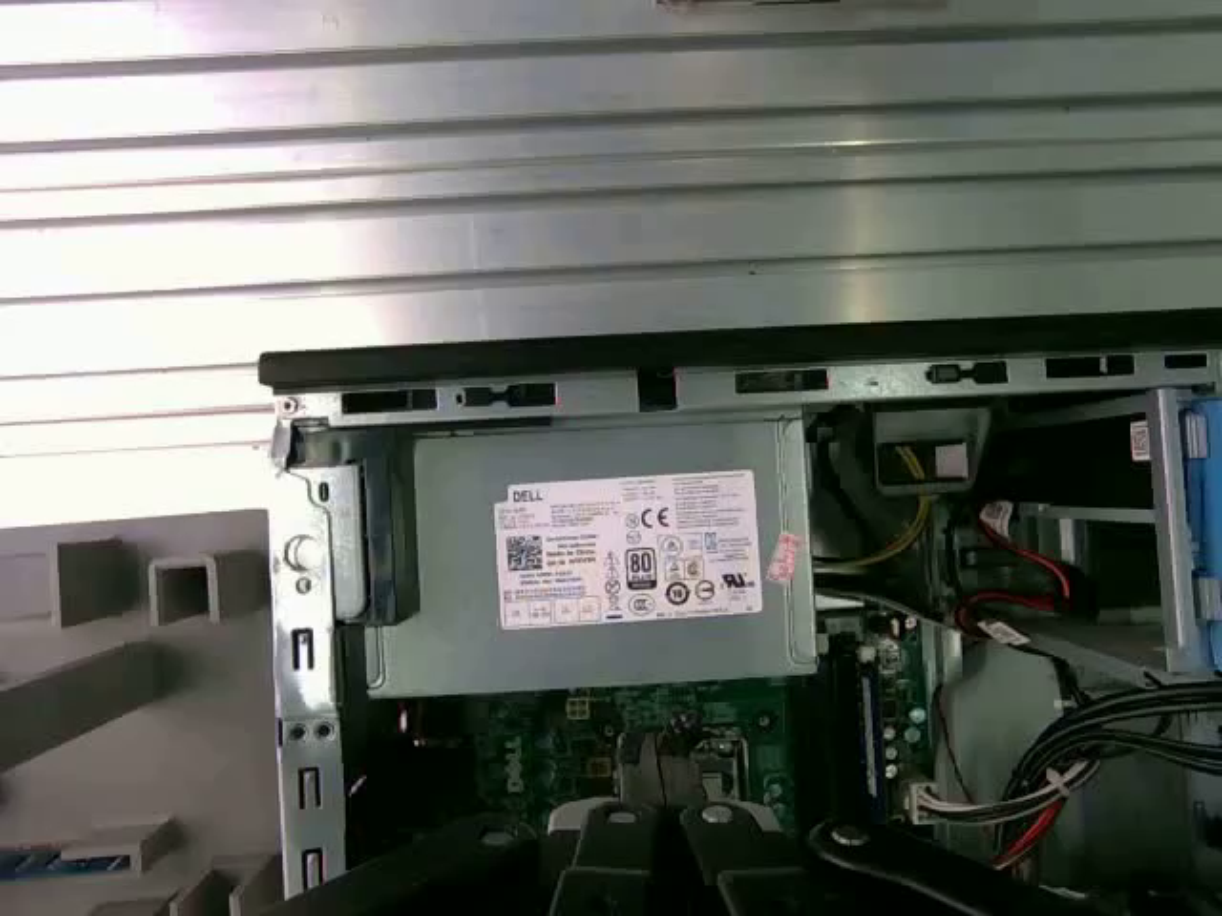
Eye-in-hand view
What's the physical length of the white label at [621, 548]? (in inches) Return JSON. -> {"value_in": 3.0}
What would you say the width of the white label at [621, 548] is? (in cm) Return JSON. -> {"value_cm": 4.2}
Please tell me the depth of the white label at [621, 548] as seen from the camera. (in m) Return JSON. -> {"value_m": 0.224}
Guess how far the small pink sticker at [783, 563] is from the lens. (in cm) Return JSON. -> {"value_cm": 22.5}
